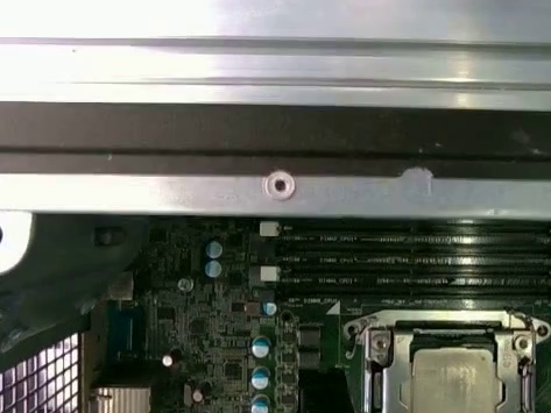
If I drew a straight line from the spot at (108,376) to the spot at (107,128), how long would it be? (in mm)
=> 162 mm
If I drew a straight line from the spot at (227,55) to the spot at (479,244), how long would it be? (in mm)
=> 165 mm
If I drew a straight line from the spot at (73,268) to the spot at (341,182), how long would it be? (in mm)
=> 89 mm
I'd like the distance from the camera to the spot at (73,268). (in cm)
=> 13.1 cm
